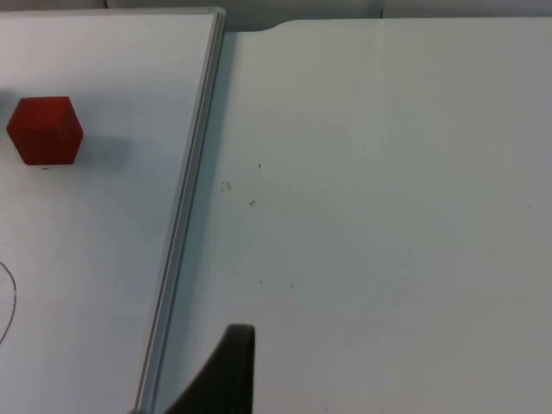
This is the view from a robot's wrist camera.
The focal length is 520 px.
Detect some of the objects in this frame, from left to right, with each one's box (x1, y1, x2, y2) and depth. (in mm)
- whiteboard: [0, 10, 215, 414], 481 mm
- red cube: [7, 97, 83, 165], 510 mm
- whiteboard: [160, 19, 552, 414], 514 mm

